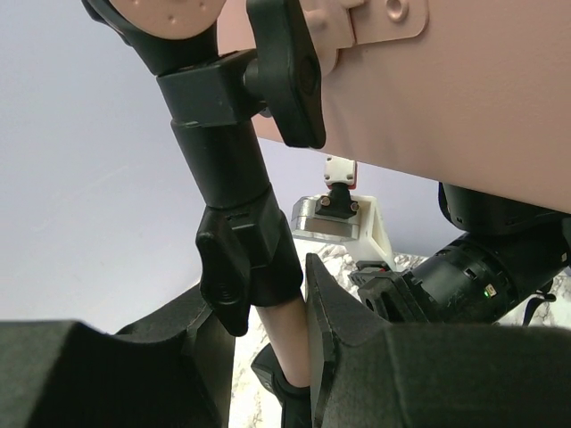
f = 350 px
1. What's the range from the camera to the spot at (204, 54) (metres)? Tell me briefly.
From the viewpoint of this photo, the spot at (204, 54) is 0.085 metres away.
2. Is the spot at (58, 222) in excess of 1.3 metres from the lens? (yes/no)
No
3. what is distance between the spot at (143, 359) and the spot at (162, 310)
I need it in metres. Tell me briefly.
Measured in 3D, the distance from the spot at (143, 359) to the spot at (162, 310) is 0.044 metres.
4. Please compute the straight-line distance between the spot at (204, 54) and the spot at (60, 316). I need it in metres. Tell me briefly.
The 3D distance between the spot at (204, 54) and the spot at (60, 316) comes to 0.631 metres.
5. Depth order question: does the spot at (60, 316) come after the spot at (204, 57) going away from the camera? (yes/no)
Yes
6. How far is the spot at (143, 359) from where the picture was taken (metres)? Tell me briefly.
Looking through the camera, the spot at (143, 359) is about 0.045 metres away.
7. Along the viewing direction, how far away is the spot at (162, 310) (metres)? Tell me briefly.
From the lens, the spot at (162, 310) is about 0.087 metres away.
